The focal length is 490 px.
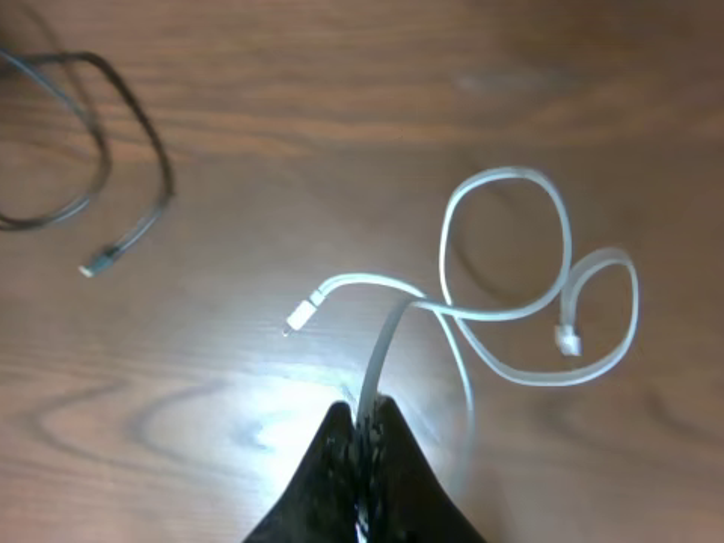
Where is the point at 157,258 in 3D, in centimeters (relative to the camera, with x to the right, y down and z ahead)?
(-16.2, -1.0, 38.3)

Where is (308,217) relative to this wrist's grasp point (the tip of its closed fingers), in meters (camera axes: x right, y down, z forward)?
(-0.038, -0.075, 0.273)

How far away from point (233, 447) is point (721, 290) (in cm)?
38.4

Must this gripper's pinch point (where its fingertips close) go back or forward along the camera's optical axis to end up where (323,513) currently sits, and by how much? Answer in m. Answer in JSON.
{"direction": "back", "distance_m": 0.036}

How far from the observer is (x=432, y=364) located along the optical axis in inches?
14.67

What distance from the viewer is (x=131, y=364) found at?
39.6 centimetres

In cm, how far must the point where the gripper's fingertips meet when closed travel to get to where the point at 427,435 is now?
30.4

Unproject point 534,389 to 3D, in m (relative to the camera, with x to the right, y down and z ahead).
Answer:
(0.128, 0.088, 0.368)

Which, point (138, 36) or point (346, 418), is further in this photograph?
point (138, 36)

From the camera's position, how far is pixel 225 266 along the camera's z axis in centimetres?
37.9

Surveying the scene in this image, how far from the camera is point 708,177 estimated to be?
0.34m

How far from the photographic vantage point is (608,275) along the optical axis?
35.2 centimetres

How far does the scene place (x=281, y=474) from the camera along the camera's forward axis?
1.299 ft

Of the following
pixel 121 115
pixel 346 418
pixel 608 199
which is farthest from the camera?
pixel 121 115

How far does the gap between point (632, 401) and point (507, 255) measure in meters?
0.14

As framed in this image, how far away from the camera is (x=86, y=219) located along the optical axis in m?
0.39

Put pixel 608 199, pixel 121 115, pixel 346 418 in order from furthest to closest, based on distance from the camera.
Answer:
pixel 121 115 → pixel 608 199 → pixel 346 418

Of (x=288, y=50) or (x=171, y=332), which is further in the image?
(x=171, y=332)

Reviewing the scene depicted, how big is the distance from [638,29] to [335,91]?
0.688 ft

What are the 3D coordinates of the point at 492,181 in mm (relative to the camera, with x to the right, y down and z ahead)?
(93, -64, 352)

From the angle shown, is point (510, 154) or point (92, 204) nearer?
point (510, 154)

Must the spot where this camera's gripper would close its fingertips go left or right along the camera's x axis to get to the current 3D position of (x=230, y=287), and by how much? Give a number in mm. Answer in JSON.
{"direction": "left", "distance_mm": 101}

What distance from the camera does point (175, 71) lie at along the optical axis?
36.4 centimetres

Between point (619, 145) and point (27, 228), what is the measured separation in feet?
1.50

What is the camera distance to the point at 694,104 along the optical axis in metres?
0.33

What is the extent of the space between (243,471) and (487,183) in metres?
0.30

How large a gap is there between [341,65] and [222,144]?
0.11 meters
